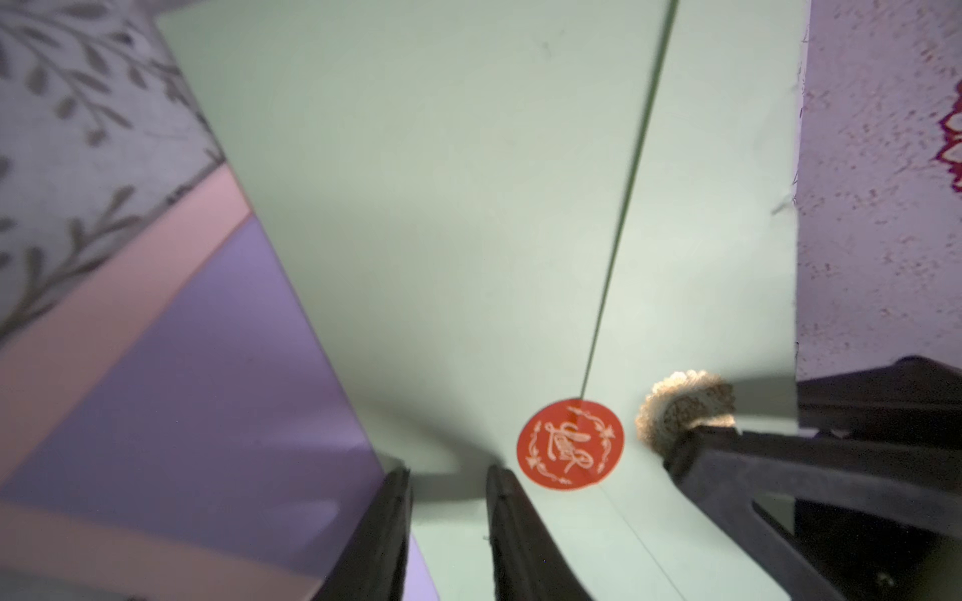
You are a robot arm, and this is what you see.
What is the 3D position of the green envelope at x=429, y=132 relative to the camera, given as x, y, z in centimetres with axes x right, y down, z forward? (-0.6, -3.0, 6.6)
